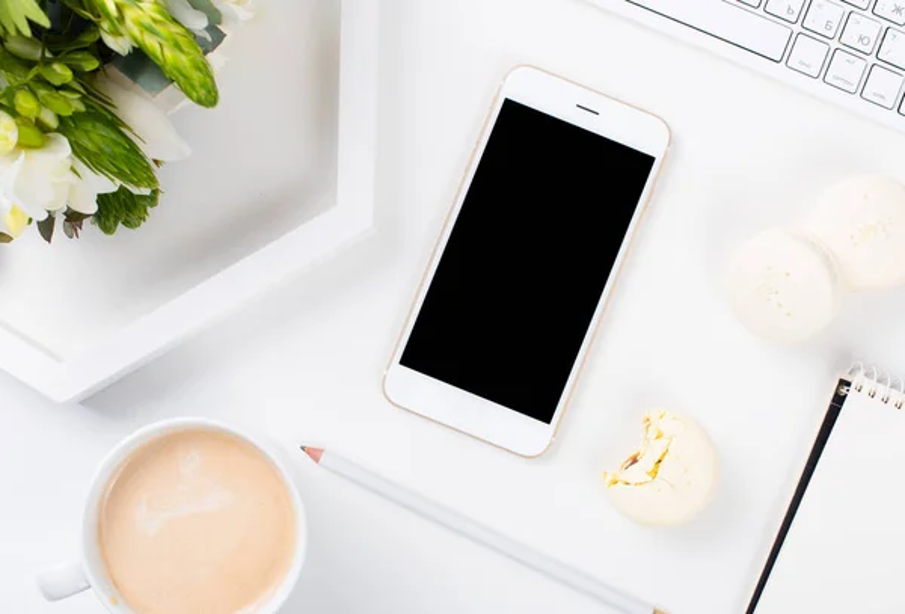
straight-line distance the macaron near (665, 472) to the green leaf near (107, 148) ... 27 cm.
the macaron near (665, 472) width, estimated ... 5 cm.
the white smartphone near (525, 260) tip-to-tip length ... 16 cm.
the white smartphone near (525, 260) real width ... 8 cm.
